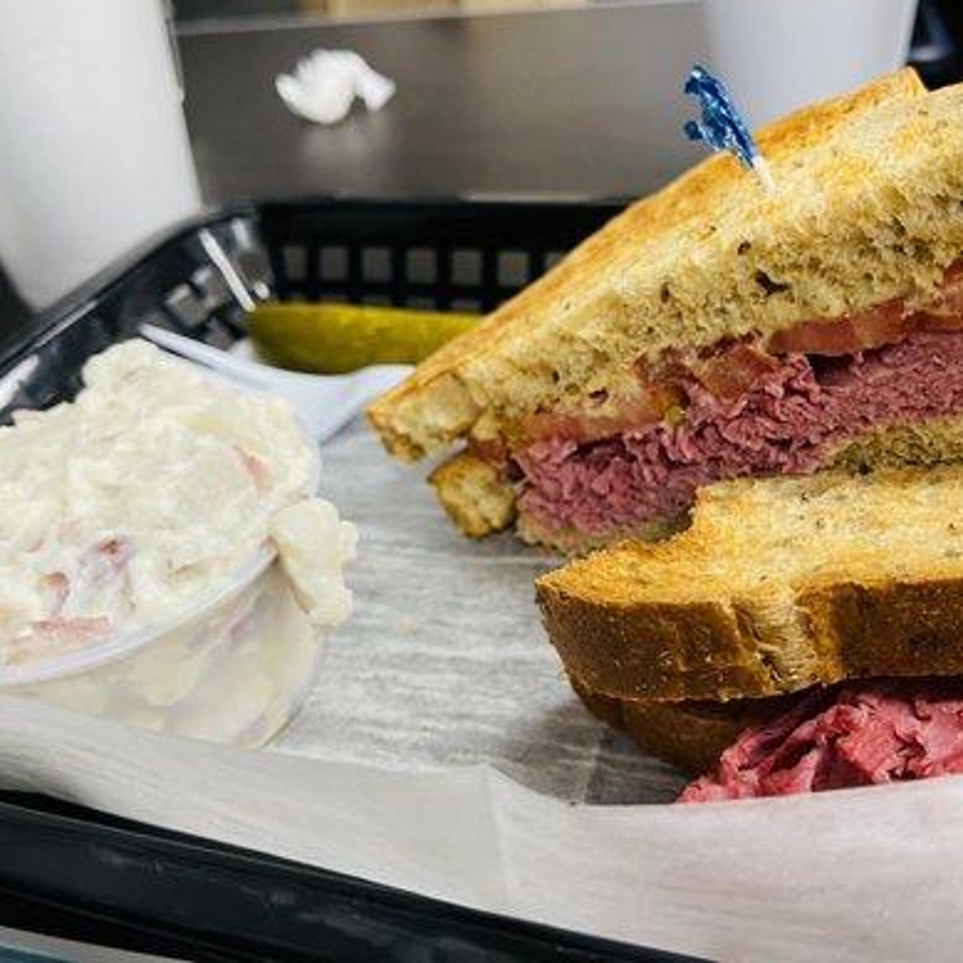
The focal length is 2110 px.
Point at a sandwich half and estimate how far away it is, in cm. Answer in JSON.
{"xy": [823, 318], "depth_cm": 37.3}
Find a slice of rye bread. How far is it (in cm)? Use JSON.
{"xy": [778, 243], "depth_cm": 36.9}
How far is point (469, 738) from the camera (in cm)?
38.0
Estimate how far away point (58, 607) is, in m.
0.345
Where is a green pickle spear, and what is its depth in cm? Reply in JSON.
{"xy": [350, 335], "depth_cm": 47.6}
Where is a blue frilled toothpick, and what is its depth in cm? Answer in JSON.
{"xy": [721, 122], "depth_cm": 38.6}
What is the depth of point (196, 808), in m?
0.310
